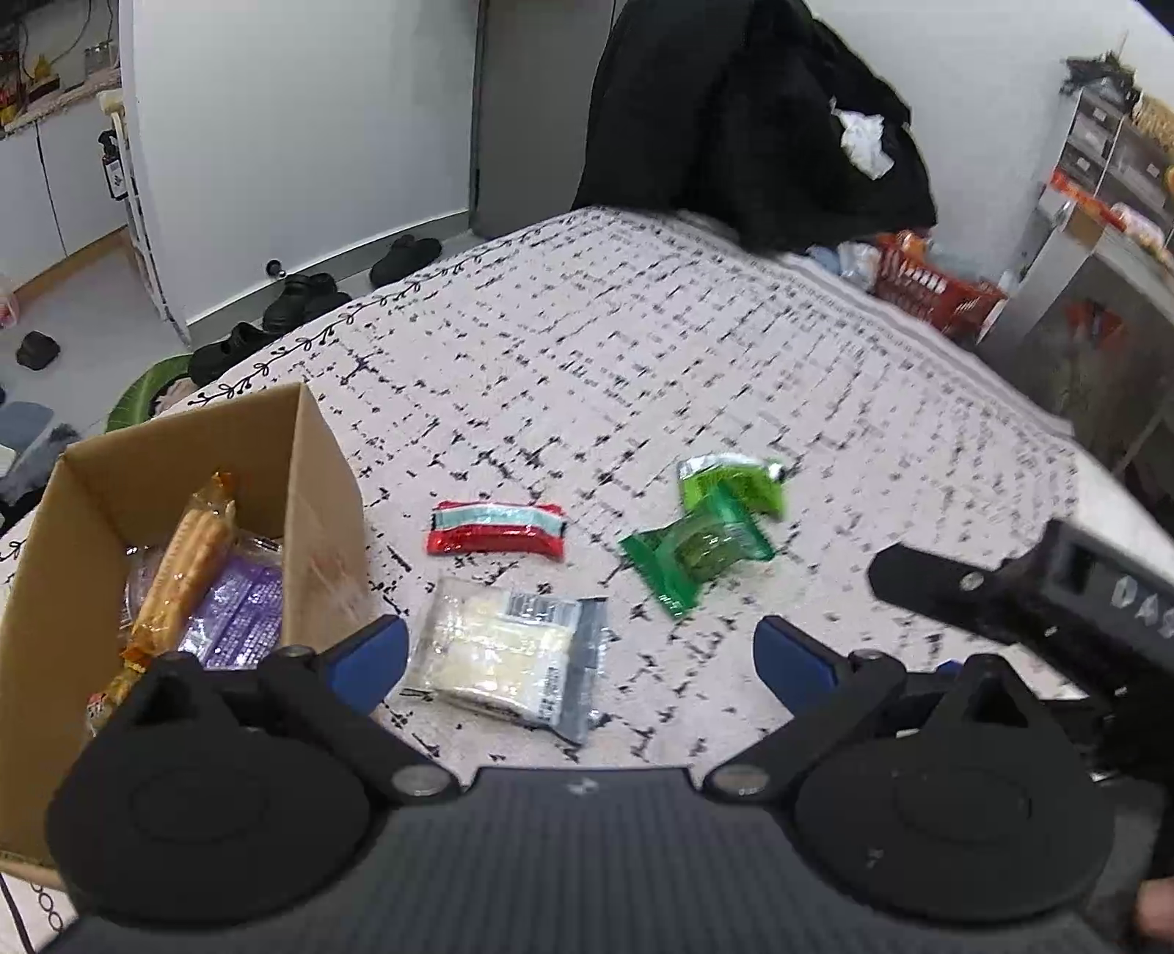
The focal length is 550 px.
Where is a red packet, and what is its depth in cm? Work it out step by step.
Pixel: (497, 527)
Endpoints: (430, 527), (564, 533)
Size in the image = √((564 − 430)² + (533 − 527)²) = 134 px
Real size ≈ 7.3 cm
Depth = focal length × real size / size in the image = 550 × 7.3 / 134 = 30.0 cm
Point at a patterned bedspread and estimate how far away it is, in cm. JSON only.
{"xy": [661, 368], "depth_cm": 40.1}
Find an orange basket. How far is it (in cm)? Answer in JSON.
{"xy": [932, 290], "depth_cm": 49.1}
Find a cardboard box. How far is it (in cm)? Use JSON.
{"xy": [316, 470], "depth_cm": 20.1}
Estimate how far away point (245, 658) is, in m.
0.186
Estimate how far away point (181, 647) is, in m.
0.177
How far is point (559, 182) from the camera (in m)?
1.281
